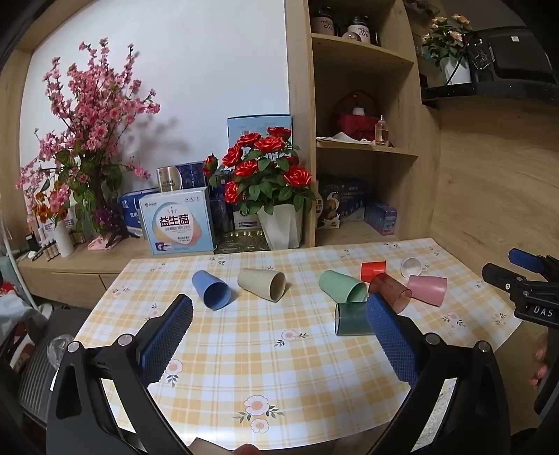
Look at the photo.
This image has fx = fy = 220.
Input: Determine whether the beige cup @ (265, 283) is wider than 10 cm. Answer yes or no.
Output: No
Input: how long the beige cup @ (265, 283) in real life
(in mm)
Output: around 117 mm
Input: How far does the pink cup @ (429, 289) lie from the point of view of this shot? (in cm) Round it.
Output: I'd say 41 cm.
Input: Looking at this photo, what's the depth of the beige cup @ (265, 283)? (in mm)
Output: 466 mm.
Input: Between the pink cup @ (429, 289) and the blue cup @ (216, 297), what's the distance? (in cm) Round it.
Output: Around 52 cm.
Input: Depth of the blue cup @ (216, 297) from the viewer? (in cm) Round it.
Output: 49 cm, roughly.
